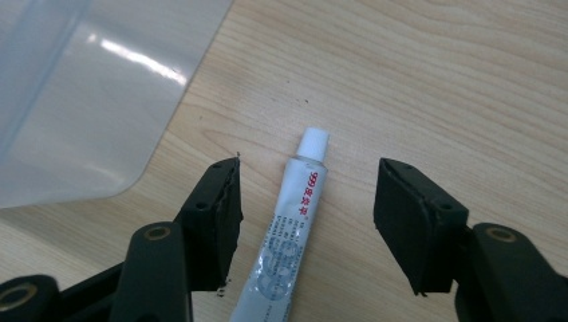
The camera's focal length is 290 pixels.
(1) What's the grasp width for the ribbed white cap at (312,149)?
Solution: 1.3cm
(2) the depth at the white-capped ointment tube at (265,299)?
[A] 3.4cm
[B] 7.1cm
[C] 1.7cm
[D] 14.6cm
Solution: D
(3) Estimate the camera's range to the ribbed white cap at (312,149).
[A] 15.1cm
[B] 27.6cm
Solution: A
